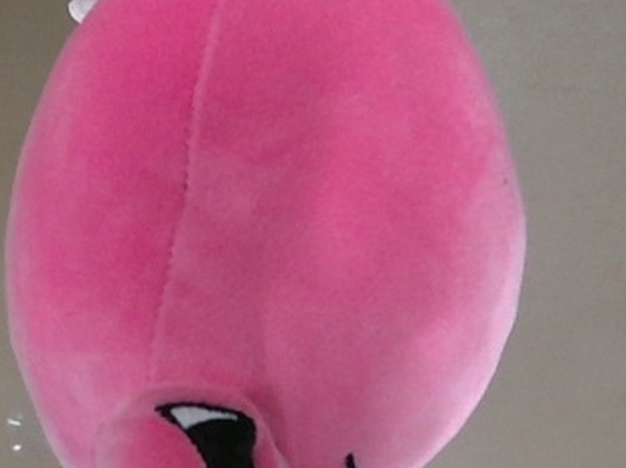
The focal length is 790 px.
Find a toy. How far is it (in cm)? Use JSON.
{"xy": [270, 227], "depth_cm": 15.3}
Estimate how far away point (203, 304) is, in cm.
14.5
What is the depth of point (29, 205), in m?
0.166
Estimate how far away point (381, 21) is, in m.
0.168
